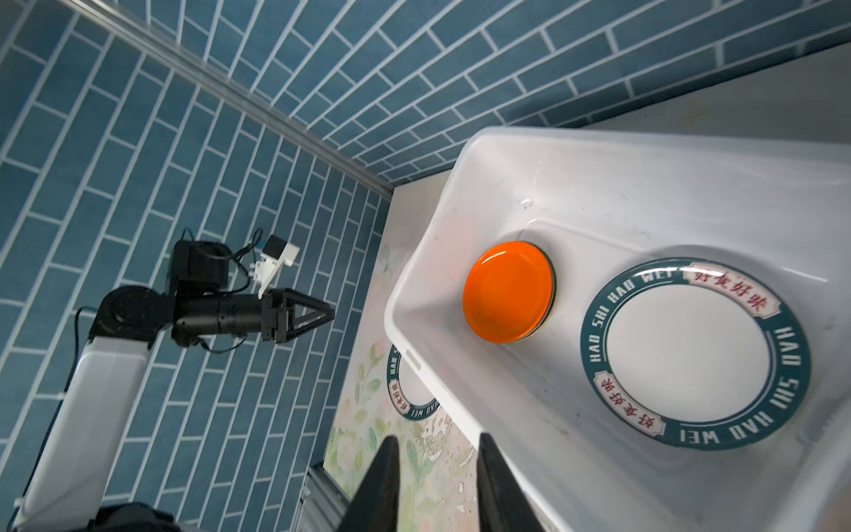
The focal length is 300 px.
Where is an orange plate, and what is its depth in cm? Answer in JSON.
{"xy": [509, 289], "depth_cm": 45.9}
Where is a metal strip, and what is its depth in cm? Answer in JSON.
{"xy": [107, 15], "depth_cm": 49.8}
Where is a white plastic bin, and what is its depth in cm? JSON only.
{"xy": [616, 200], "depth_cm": 38.9}
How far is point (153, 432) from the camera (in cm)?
55.7
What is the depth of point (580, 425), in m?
0.369
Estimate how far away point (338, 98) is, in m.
0.584
